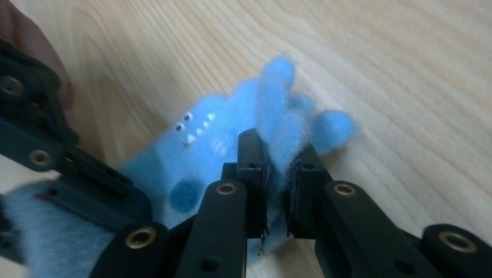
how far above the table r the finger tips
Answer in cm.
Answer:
1.7 centimeters.
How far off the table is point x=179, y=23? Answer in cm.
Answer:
0.0 centimeters.
